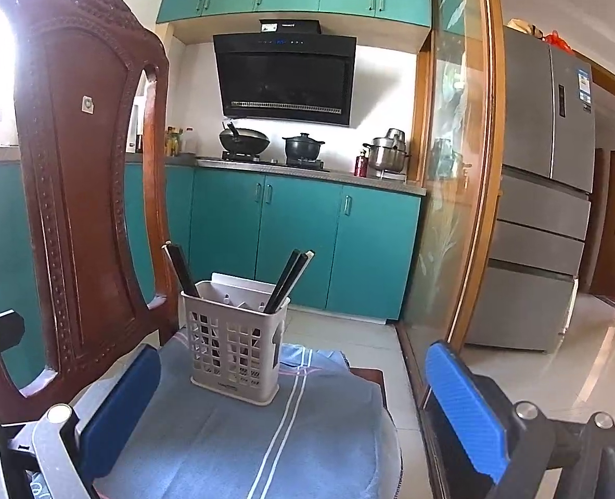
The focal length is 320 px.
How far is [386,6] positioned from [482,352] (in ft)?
6.967

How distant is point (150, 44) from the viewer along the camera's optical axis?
0.427 m

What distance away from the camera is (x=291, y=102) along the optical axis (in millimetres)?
1999

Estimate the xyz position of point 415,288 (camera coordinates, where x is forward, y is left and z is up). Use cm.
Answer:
(159.6, -56.4, -20.3)

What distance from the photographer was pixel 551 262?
1425 mm

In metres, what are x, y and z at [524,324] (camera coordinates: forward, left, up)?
(1.507, -1.262, -0.428)

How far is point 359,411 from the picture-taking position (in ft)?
1.365

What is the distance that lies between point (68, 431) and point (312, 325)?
1.690 meters

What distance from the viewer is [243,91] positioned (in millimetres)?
1973

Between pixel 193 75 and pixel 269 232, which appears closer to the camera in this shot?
pixel 269 232

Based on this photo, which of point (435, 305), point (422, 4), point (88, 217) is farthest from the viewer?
point (422, 4)

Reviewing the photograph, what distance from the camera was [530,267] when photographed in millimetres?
1454

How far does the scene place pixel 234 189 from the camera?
1.737m

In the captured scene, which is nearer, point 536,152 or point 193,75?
point 536,152

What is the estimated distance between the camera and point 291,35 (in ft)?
5.426

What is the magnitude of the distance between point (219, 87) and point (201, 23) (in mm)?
536

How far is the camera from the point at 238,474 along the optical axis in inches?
11.55

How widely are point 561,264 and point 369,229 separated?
3.896ft

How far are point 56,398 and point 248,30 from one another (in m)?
2.384

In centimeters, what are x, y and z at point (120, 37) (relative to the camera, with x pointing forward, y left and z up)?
(35.0, 28.5, 33.2)

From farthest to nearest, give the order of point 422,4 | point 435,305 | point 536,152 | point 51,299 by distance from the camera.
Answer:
point 422,4 → point 536,152 → point 435,305 → point 51,299

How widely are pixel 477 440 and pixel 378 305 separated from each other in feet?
5.814
